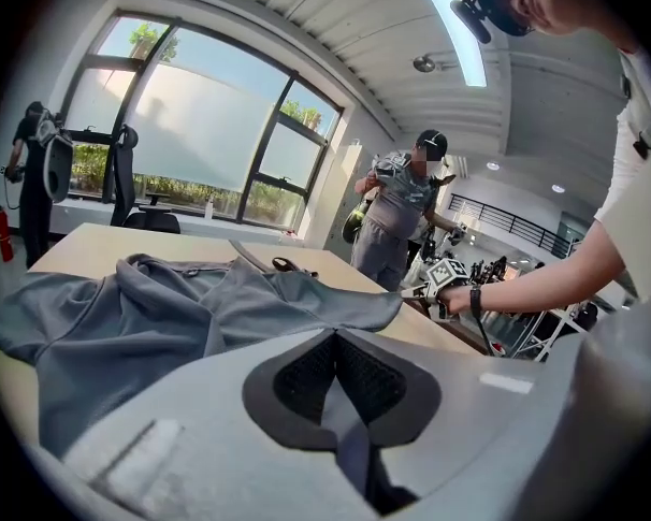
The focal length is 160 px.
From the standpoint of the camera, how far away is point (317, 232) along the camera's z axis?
7.071ft

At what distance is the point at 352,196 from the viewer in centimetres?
195.7

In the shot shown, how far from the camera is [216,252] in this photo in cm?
42.0

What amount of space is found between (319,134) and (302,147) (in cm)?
36.0

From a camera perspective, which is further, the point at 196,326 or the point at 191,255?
the point at 191,255

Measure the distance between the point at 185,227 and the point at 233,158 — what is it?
0.968 metres

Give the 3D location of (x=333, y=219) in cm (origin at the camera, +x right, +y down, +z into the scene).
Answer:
(9.8, -50.6, 195.8)

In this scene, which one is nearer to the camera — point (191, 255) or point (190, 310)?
point (190, 310)

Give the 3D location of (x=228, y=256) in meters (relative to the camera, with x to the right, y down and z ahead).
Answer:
(-0.281, -0.010, 0.431)

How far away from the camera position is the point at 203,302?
23.2 cm

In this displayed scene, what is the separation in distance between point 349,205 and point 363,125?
1392mm

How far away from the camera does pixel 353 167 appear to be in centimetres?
175.1

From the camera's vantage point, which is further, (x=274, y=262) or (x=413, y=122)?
(x=413, y=122)

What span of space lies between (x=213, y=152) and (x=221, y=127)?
0.301 m

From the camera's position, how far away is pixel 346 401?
0.168 m

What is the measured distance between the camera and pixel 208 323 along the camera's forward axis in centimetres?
19.5

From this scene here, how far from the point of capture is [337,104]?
1.852 meters

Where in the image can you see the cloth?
(148,324)
